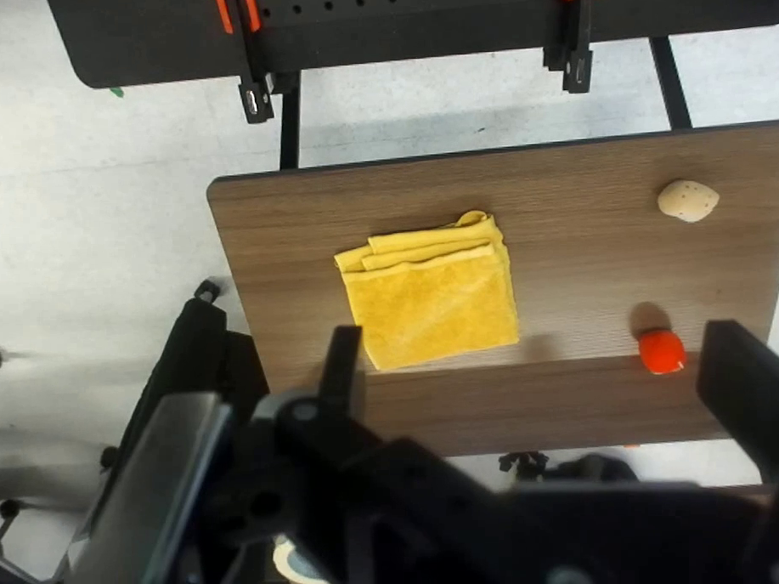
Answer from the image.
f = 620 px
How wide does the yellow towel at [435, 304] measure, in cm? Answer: Best guess: 18.9 cm.
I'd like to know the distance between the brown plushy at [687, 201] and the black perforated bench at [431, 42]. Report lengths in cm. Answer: Somewhere around 30.0 cm.
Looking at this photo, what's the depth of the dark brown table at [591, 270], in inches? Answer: The camera is 27.9 in from the dark brown table at [591, 270].
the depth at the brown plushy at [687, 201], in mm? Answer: Estimated at 630 mm.
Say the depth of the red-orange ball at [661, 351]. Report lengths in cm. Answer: Estimated at 73.7 cm.
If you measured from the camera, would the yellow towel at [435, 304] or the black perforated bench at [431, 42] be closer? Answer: It looks like the black perforated bench is nearer.
